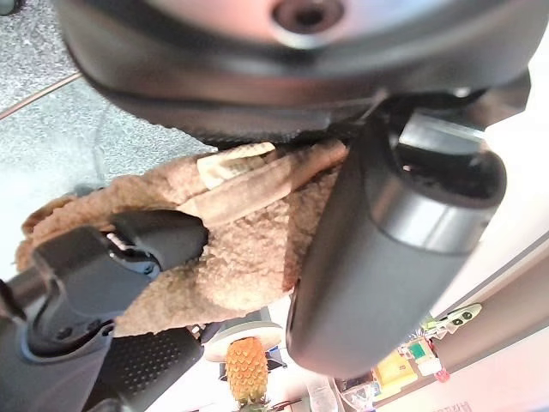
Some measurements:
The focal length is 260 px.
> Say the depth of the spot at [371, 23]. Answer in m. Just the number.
0.041
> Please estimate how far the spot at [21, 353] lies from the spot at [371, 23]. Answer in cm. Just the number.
11.8
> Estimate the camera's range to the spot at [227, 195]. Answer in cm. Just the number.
9.3
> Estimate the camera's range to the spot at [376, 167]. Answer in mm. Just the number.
52
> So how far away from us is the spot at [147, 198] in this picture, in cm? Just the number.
10.3
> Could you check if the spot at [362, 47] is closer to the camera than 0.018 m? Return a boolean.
false
